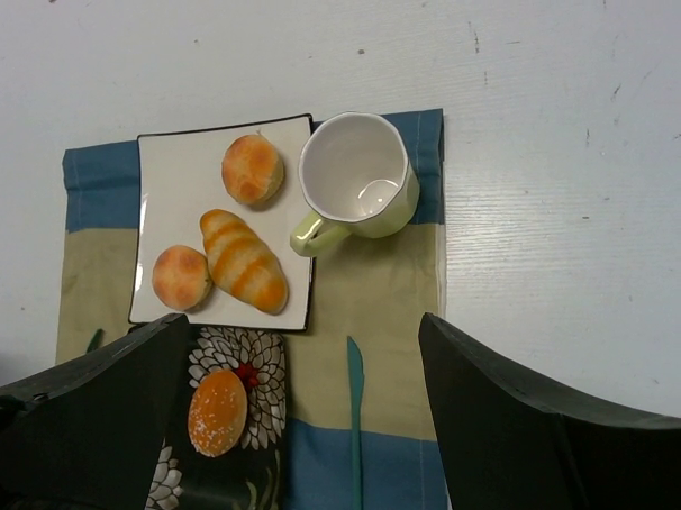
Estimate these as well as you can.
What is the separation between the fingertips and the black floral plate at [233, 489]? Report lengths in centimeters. Estimated at 35.8 cm.
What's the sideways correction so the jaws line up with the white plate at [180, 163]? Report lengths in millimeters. Around 153 mm left.
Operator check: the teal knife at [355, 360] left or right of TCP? Right, as far as I can tell.
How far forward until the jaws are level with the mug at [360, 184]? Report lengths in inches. The mug at [360, 184] is 9.5 in ahead.
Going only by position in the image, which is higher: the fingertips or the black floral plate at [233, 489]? The fingertips are higher in the image.
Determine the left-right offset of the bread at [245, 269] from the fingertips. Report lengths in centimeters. 6.7 cm left, roughly.
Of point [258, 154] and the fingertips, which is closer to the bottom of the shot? The fingertips are nearer the bottom of the shot than point [258, 154].
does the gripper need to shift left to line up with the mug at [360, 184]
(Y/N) N
